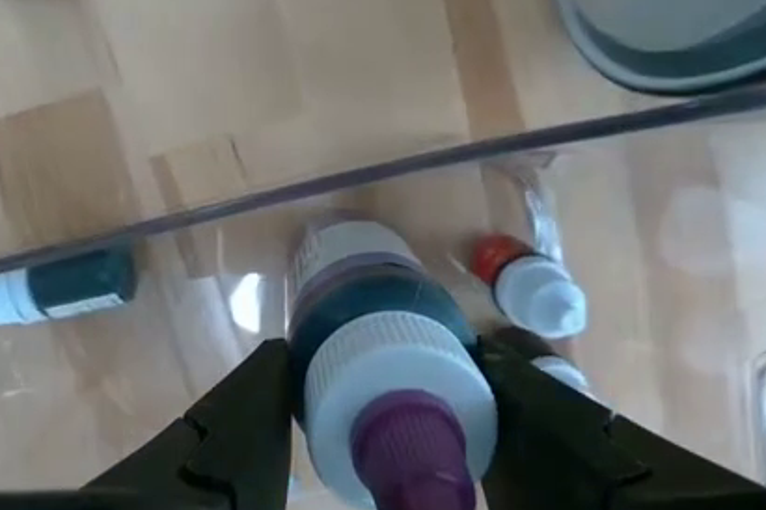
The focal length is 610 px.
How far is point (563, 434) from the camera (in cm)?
7.0
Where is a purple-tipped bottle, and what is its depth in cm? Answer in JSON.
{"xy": [405, 436], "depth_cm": 7.9}
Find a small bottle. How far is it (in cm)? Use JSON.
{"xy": [69, 287], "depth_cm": 16.2}
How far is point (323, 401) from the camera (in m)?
0.086
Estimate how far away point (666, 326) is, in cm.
19.4
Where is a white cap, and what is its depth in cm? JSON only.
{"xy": [537, 295], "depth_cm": 14.4}
